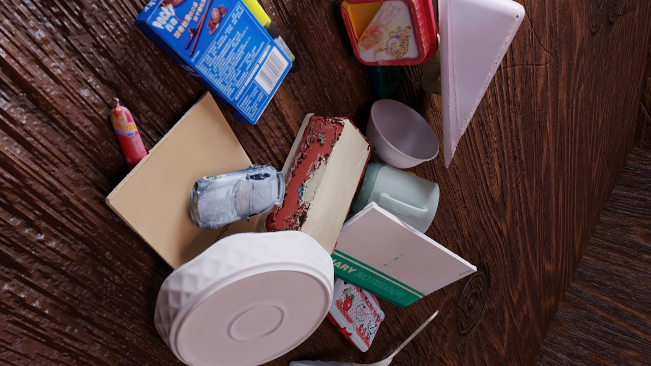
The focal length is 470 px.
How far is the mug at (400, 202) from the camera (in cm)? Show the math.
Opposite edges: (360, 186), (437, 208)
True size: about 11.1 cm
Size in pixels = sqrt((437 - 360)^2 + (208 - 186)^2) = 80 px
Distance = focal length * true size / size in pixels = 470 * 11.1 / 80 = 65.2 cm
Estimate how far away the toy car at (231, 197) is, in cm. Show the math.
Opposite edges: (190, 207), (284, 185)
True size: about 10.4 cm
Size in pixels = sqrt((284 - 190)^2 + (207 - 185)^2) = 97 px
Distance = focal length * true size / size in pixels = 470 * 10.4 / 97 = 50.4 cm
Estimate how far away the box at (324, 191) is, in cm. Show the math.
Opposite edges: (345, 118), (305, 233)
True size: about 15.3 cm
Size in pixels = sqrt((345 - 305)^2 + (233 - 118)^2) = 122 px
Distance = focal length * true size / size in pixels = 470 * 15.3 / 122 = 58.9 cm
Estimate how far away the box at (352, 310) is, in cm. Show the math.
Opposite edges: (333, 294), (383, 319)
True size: about 9.3 cm
Size in pixels = sqrt((383 - 333)^2 + (319 - 294)^2) = 56 px
Distance = focal length * true size / size in pixels = 470 * 9.3 / 56 = 78.1 cm
